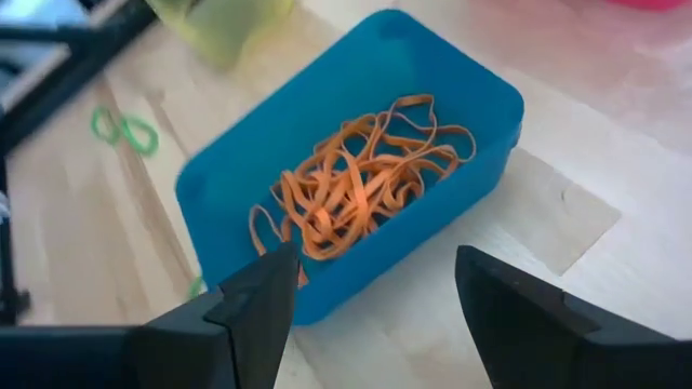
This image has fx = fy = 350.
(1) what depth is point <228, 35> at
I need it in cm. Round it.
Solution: 35 cm
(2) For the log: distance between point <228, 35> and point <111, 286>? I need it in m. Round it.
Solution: 0.26 m
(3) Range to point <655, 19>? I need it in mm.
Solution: 222 mm
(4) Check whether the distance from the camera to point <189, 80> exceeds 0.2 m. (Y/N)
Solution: Y
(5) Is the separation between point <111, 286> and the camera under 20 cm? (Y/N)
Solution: N
